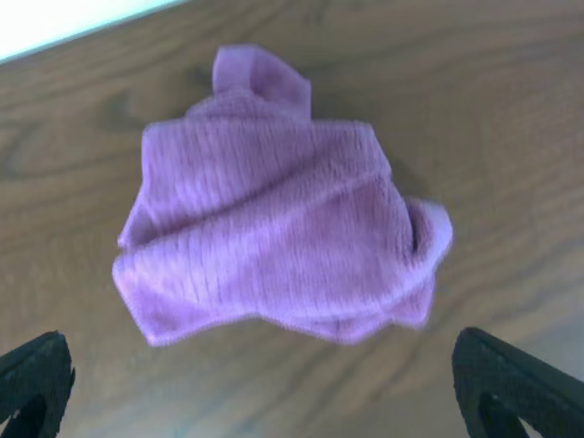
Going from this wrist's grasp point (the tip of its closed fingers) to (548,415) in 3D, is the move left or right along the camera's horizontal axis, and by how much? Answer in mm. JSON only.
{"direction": "right", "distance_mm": 52}

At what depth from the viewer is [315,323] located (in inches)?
10.98

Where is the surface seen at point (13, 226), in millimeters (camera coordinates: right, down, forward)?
(-210, 6, 278)

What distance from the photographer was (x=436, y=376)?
0.930 feet

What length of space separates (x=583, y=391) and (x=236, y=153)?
0.20m

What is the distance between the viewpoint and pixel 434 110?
0.32 metres

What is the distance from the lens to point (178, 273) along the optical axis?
236 millimetres

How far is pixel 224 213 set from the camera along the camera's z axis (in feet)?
0.81

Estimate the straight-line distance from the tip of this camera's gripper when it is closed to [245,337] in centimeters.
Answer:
19.1

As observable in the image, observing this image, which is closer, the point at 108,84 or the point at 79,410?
the point at 79,410

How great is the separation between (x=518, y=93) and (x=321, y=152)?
7.90 inches

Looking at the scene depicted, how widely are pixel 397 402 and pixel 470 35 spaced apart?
294mm

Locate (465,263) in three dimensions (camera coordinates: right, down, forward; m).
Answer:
(0.126, 0.032, 0.301)

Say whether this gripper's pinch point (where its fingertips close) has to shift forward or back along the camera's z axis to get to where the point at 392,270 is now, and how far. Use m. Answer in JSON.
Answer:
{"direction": "forward", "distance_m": 0.137}

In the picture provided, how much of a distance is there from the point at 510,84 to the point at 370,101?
11.5cm

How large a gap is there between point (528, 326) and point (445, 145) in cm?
14.4

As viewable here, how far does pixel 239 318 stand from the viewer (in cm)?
27.9

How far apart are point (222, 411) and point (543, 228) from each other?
0.883ft

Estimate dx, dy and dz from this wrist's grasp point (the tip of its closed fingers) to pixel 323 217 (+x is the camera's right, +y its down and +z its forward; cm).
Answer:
(2.7, -3.5, 14.8)

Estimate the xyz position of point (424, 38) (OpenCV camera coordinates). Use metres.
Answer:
(0.108, -0.150, 0.336)

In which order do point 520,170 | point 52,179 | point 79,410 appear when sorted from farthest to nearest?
point 520,170, point 52,179, point 79,410

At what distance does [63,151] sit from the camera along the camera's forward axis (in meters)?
0.29

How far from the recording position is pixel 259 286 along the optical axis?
9.77 inches

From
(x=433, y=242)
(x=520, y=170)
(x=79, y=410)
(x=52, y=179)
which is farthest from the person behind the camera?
(x=520, y=170)

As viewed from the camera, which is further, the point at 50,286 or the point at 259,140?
the point at 50,286

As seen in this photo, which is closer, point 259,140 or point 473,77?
point 259,140

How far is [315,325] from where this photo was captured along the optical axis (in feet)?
0.92
